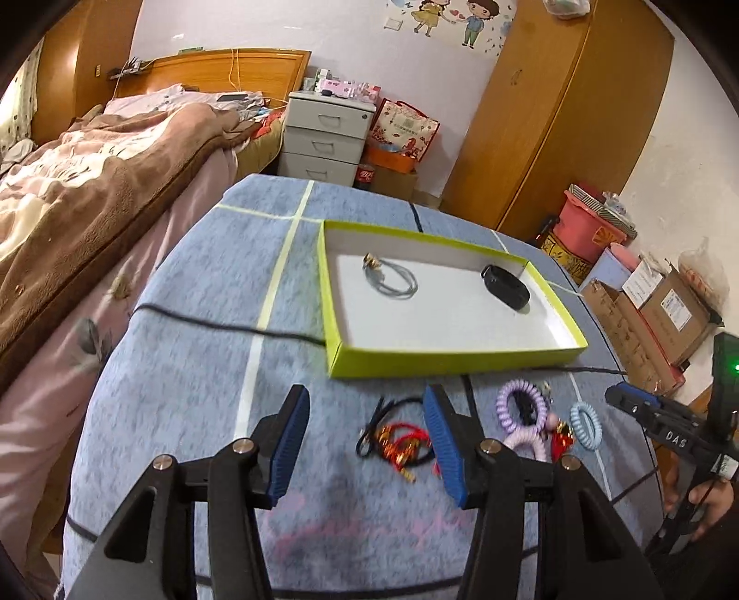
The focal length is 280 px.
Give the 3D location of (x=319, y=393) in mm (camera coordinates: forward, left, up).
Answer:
(171, 28, -47)

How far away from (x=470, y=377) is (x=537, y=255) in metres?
0.372

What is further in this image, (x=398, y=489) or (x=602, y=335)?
(x=602, y=335)

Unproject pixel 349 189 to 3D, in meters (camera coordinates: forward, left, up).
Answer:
(0.397, 0.023, 0.194)

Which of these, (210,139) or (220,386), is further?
(210,139)

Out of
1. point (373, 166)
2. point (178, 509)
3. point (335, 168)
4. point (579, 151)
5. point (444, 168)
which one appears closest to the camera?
point (178, 509)

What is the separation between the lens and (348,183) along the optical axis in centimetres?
130.3

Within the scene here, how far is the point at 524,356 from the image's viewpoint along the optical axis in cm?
21.0

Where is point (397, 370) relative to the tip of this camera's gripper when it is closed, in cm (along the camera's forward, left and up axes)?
(5.4, -2.2, 0.0)

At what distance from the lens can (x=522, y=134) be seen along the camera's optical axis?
880 millimetres

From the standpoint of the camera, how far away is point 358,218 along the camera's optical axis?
339 millimetres

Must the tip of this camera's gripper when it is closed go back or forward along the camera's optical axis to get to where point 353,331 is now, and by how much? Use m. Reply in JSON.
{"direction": "forward", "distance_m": 0.082}

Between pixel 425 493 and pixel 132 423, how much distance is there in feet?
0.584

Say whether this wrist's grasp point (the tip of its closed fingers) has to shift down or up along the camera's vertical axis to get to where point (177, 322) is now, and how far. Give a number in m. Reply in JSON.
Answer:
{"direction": "up", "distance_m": 0.031}

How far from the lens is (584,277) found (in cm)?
97.9

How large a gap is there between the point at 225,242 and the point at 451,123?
1.762 m

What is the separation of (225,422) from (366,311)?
0.450 feet

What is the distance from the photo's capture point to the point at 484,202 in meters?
1.195

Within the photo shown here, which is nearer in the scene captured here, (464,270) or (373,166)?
(464,270)

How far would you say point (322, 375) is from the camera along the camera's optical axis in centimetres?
18.0

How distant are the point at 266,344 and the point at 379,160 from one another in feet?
5.024

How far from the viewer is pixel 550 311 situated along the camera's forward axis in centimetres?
29.9

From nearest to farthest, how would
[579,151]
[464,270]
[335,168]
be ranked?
1. [464,270]
2. [579,151]
3. [335,168]

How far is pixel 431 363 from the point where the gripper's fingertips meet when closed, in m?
0.069

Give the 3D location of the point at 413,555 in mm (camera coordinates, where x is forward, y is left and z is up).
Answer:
(113, -26, -129)

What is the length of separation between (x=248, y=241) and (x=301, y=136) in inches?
45.33

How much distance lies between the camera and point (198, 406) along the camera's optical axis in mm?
138
